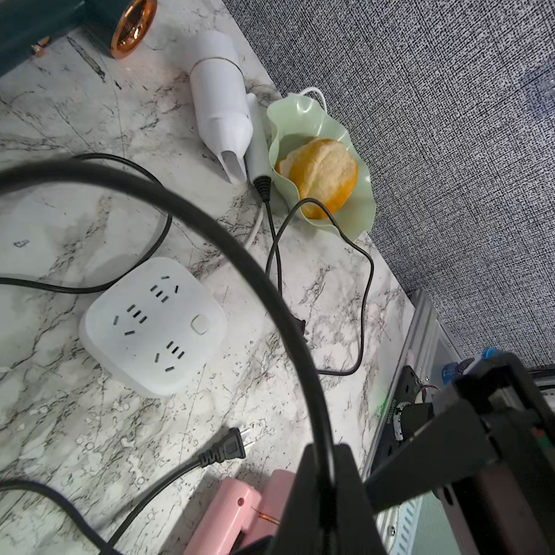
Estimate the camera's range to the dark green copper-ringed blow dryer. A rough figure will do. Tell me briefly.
Depth: 243 millimetres.
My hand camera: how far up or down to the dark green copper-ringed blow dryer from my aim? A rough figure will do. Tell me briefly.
Go 138 millimetres up.
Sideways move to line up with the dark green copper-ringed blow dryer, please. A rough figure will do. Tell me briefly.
About 241 millimetres to the left.
